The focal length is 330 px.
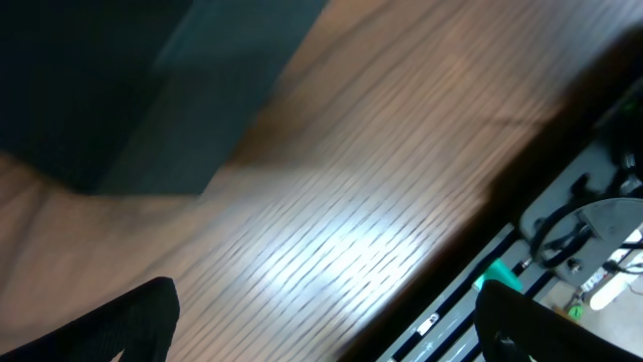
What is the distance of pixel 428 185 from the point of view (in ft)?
0.693

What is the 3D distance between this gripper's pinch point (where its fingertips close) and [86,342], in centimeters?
5.6

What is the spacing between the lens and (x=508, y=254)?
19.7 cm

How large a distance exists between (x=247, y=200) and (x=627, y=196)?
231 millimetres

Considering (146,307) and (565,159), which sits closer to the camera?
(146,307)

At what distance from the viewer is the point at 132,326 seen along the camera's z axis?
0.076 m

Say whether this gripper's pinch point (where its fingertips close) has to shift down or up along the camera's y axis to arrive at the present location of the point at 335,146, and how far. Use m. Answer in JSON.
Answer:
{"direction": "up", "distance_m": 0.054}

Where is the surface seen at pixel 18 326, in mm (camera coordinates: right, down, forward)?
(-169, 81, 180)

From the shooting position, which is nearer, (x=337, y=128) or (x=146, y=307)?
(x=146, y=307)

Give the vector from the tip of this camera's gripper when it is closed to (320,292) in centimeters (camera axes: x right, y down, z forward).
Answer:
(0.0, 3.7, 11.3)

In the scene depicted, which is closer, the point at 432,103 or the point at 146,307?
the point at 146,307

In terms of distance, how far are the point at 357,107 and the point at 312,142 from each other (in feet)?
0.112

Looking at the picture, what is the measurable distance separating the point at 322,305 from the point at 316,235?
4.6 cm

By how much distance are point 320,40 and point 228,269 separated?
14.5cm

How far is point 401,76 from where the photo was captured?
198mm

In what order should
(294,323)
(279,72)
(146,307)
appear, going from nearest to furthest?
(146,307) < (279,72) < (294,323)

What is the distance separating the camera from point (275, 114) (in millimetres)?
188

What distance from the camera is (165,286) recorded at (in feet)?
0.298

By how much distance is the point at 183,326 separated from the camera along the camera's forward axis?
0.642ft

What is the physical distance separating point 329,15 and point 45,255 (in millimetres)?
207

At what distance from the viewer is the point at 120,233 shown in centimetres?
18.2

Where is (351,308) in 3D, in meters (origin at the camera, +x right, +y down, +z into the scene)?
(0.018, 0.083, 0.213)

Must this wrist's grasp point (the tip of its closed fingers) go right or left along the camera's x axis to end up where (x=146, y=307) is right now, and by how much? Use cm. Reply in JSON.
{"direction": "left", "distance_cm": 4.4}

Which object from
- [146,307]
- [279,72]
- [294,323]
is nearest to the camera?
[146,307]

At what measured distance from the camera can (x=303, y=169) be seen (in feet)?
0.642

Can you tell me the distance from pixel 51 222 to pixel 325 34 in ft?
0.602

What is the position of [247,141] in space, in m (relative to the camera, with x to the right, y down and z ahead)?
(-0.043, -0.023, 0.188)
